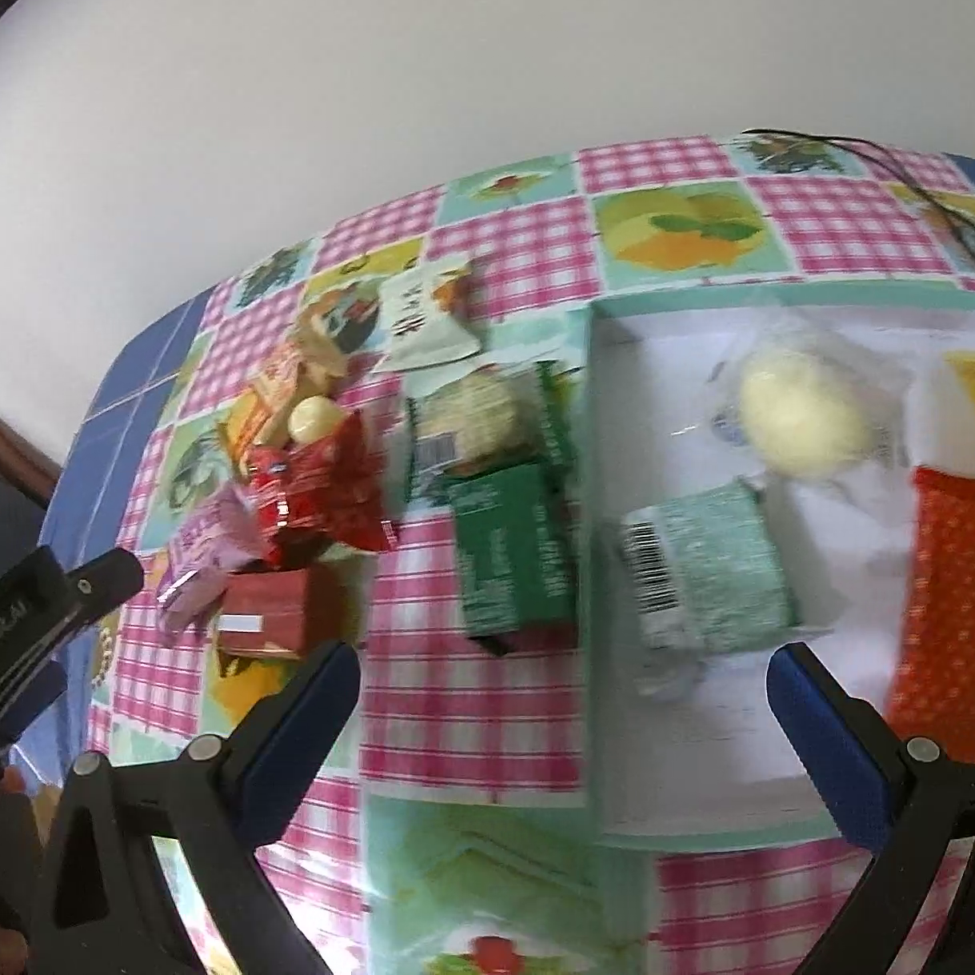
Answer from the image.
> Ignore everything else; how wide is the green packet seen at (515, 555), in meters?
0.044
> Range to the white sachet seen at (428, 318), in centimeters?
26.5
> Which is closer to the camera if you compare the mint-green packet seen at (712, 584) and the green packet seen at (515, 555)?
mint-green packet
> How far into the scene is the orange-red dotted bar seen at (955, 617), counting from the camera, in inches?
5.5
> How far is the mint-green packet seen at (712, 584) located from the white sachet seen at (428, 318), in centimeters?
21.2
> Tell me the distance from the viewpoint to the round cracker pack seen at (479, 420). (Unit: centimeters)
22.5
